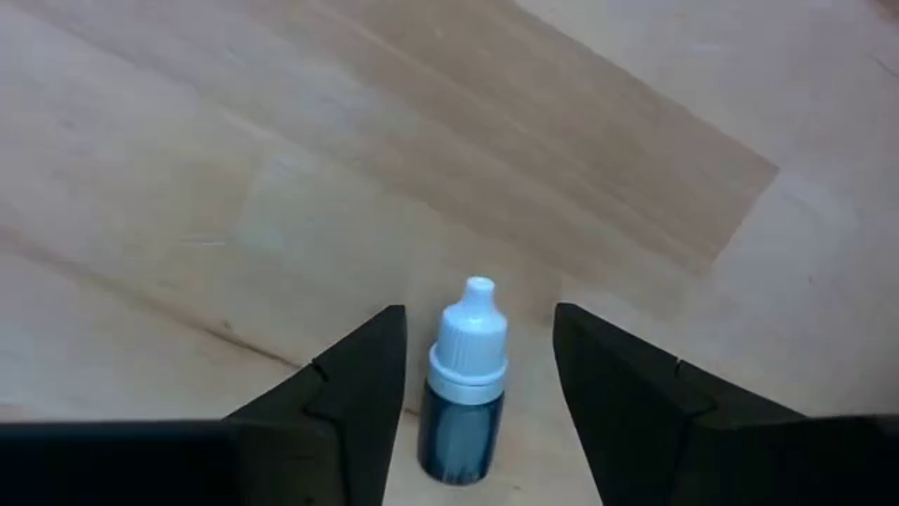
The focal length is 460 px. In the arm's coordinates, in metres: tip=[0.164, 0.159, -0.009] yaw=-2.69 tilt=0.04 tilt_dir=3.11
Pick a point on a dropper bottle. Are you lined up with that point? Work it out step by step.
Dropper bottle: pixel (467, 374)
Going straight down, the gripper lands at: (492, 328)
Offset right in the picture ≈ -0.007 m
Offset up in the picture ≈ -0.003 m
Picture right, in the arm's axes = (cos(yaw), sin(yaw)) = (cos(-2.69), sin(-2.69)) = (-0.900, -0.436)
Picture up, in the arm's axes = (-sin(yaw), cos(yaw)) = (0.436, -0.900)
Move = offset right · picture right + offset up · picture up = -0.007 · (-0.900, -0.436) + (-0.003) · (0.436, -0.900) = (0.005, 0.006) m
Goal = tip + move = (0.164, 0.159) + (0.005, 0.006) = (0.169, 0.165) m
Length of the move = √(0.005² + 0.006²) = 0.008 m
Lined up (within 0.02 m)? 0.008 < 0.02, so yes
